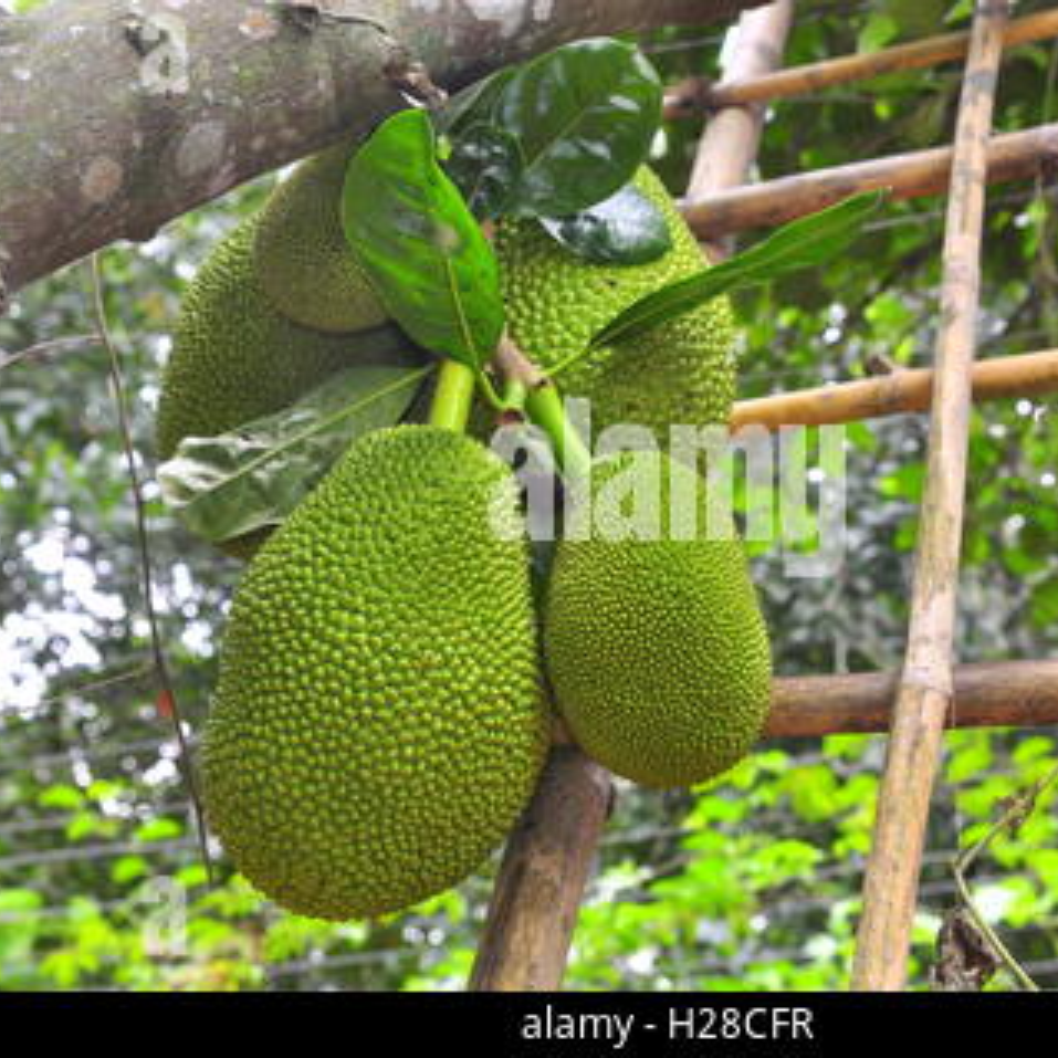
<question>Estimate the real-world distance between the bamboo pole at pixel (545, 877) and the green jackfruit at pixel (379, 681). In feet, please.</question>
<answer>About 1.0 ft.</answer>
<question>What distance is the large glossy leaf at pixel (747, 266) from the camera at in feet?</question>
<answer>About 5.4 ft.</answer>
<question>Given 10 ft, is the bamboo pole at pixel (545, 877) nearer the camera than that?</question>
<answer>Yep.</answer>
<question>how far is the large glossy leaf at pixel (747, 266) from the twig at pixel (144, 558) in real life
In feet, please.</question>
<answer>About 1.6 ft.</answer>
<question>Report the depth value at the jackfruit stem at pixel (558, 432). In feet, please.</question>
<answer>About 5.6 ft.</answer>
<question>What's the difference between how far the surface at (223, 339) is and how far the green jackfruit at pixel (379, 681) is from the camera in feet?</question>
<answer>About 0.8 ft.</answer>
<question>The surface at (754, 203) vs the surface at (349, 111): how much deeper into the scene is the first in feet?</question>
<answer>About 1.7 ft.</answer>
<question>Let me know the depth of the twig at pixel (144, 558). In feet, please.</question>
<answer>About 6.0 ft.</answer>
